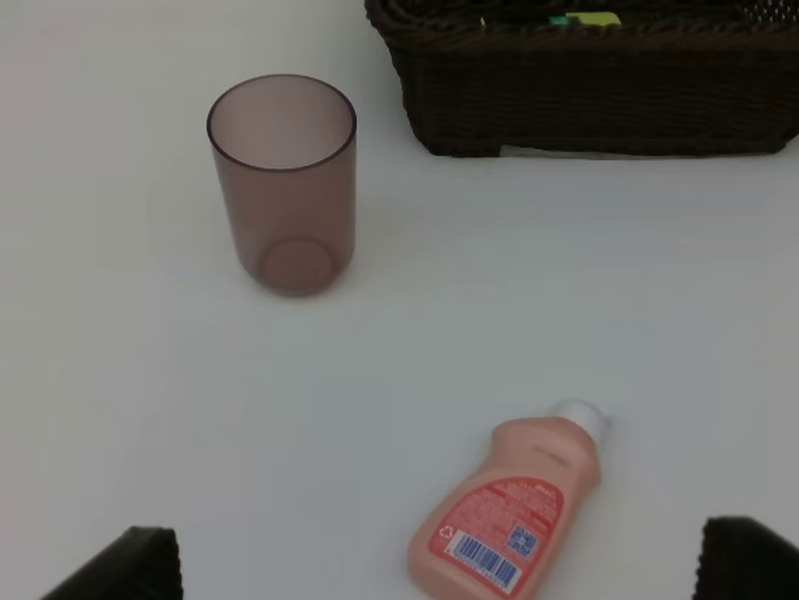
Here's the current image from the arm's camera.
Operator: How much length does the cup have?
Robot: 112 millimeters.
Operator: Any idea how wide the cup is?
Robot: 63 millimeters.
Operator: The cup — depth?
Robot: 383 millimeters.
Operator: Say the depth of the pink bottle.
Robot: 363 millimeters.
